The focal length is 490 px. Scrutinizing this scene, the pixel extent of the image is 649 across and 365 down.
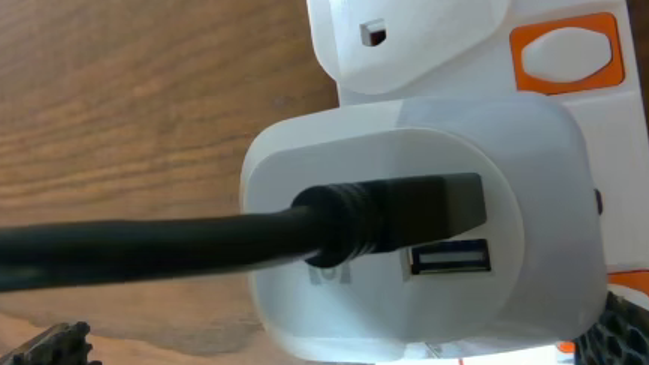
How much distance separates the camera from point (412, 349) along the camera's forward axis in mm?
87

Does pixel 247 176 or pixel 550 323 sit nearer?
pixel 550 323

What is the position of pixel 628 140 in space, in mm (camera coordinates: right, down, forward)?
(64, -9, 103)

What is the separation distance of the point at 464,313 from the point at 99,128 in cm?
17.6

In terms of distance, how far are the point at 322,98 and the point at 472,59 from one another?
59mm

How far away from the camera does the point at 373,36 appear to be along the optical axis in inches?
4.71

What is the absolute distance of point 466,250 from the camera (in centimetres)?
8.2

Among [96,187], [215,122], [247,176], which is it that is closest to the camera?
[247,176]

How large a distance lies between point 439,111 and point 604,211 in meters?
0.047

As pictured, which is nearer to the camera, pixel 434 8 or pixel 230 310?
pixel 434 8

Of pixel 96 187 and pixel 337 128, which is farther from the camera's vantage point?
pixel 96 187

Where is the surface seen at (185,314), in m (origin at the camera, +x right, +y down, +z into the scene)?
(-0.053, 0.051, 0.187)

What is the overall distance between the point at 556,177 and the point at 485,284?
2.0 cm

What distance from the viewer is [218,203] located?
17.8 centimetres

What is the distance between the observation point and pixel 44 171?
0.222 metres

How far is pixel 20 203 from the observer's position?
0.757ft

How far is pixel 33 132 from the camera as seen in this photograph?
0.224 m

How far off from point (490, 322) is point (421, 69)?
0.059 m

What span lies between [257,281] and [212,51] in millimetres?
106

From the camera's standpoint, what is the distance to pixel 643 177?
0.337 ft

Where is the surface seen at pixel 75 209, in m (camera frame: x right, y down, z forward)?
(-0.110, 0.012, 0.213)

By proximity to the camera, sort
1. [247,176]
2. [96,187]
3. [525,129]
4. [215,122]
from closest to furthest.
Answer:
1. [525,129]
2. [247,176]
3. [215,122]
4. [96,187]

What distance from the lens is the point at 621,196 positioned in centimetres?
10.3
